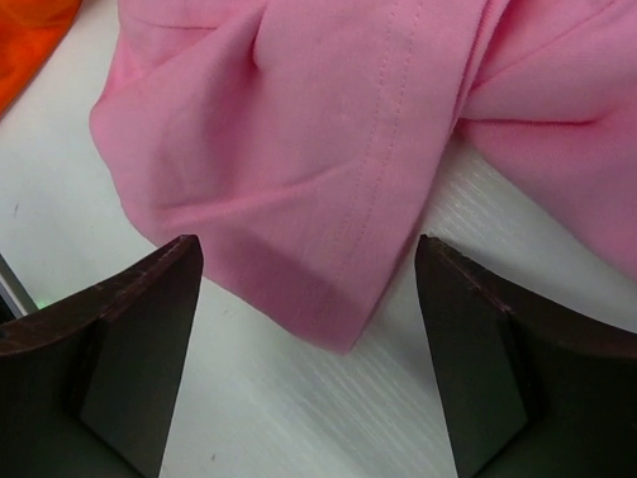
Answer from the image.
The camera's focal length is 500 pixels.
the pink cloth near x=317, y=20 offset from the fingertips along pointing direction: 0.036 metres
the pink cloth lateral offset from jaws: right: 0.003 metres
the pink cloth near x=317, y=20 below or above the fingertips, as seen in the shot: above
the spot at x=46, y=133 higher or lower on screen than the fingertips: higher
